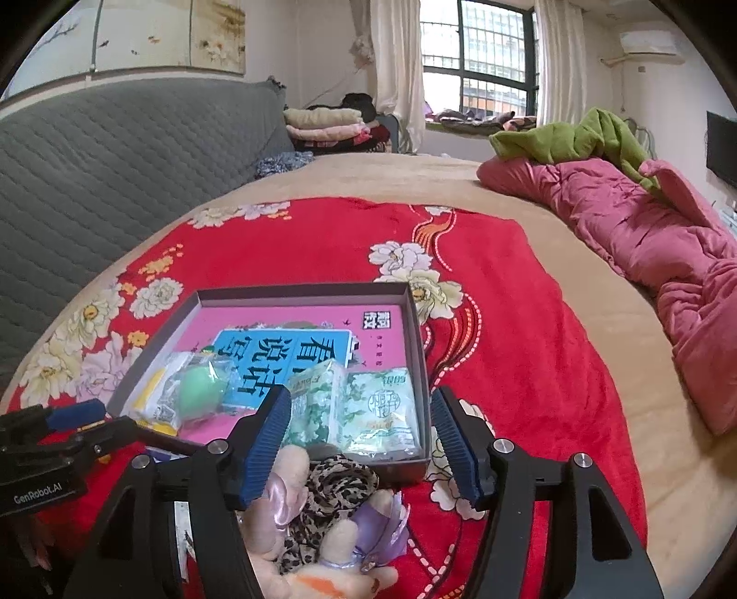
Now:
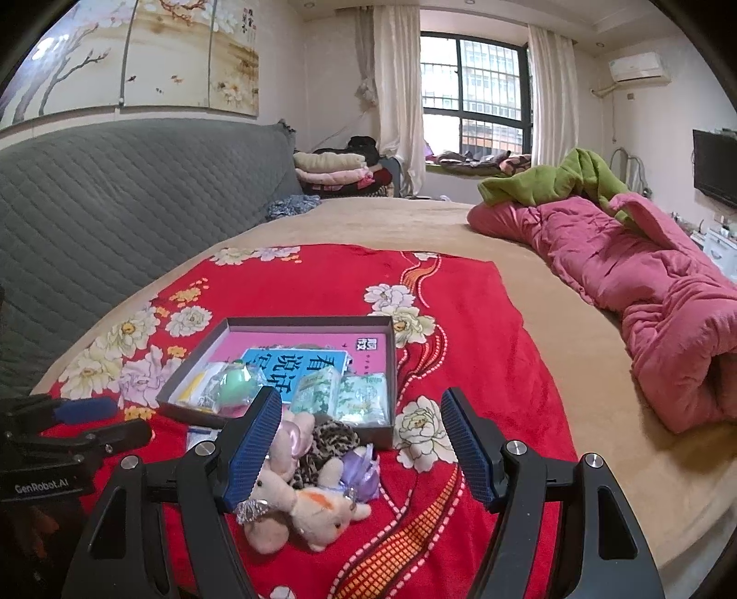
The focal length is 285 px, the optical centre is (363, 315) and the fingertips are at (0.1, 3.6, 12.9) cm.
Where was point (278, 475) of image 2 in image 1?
[258, 557]
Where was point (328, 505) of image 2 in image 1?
[338, 594]
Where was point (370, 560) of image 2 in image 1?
out of view
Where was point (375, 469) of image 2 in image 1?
[403, 524]
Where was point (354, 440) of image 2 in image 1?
[372, 483]
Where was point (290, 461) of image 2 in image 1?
[274, 536]
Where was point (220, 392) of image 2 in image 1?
[180, 399]
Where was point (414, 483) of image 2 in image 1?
[457, 535]
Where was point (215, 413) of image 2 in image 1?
[175, 430]
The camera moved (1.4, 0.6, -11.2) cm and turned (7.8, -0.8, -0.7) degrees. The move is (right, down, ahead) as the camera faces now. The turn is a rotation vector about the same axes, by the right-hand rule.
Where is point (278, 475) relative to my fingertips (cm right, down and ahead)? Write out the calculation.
In image 1: (258, 557)
Lens distortion: too large to triangulate
Depth by eye: about 19.3 cm
Right of the camera: about -6.7 cm
Down from the camera: about 12.6 cm
From the fingertips = (right, down, depth) - fingertips = (-6.7, 12.6, 19.3) - (0.1, 3.6, 12.9) = (-6.8, 9.0, 6.4) cm
Would closing now pinch that exact spot? no
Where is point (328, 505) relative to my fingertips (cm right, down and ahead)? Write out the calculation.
In image 1: (338, 594)
Lens distortion: too large to triangulate
Depth by eye: about 18.5 cm
Right of the camera: about -2.8 cm
Down from the camera: about 14.7 cm
From the fingertips = (right, down, depth) - fingertips = (-2.8, 14.7, 18.5) - (0.1, 3.6, 12.9) = (-2.9, 11.1, 5.6) cm
Would closing now pinch that exact spot? no
